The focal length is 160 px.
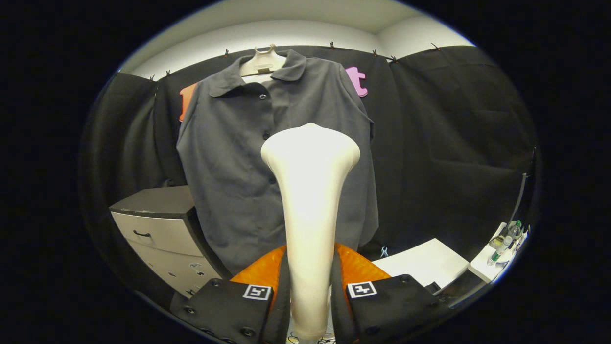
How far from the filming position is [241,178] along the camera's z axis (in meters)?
0.327

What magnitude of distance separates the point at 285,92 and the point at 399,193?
1117mm

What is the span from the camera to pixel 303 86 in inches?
12.70

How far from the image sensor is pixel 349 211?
1.148 ft

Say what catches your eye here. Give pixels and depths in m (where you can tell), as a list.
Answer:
- dark grey short-sleeved button-up shirt [237,167]: 0.325 m
- green cap [518,223]
- pale plastic hanger [263,62]
- white tabletop [422,263]: 0.509 m

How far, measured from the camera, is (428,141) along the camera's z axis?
0.855 m

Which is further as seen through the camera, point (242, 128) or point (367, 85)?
point (367, 85)

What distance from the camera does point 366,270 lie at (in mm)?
79

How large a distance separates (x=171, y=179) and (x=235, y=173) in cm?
114.2

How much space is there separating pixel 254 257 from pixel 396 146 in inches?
44.10

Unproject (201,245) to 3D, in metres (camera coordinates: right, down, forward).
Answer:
(-0.282, 0.221, 0.321)

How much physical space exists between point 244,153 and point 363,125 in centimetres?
26.2

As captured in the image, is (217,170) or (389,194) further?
(389,194)

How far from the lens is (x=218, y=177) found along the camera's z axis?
321 mm

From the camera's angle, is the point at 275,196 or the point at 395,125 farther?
the point at 395,125

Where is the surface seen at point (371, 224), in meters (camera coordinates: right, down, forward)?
(0.180, 0.161, 0.387)

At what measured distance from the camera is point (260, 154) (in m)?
0.320

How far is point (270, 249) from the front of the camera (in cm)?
33.5
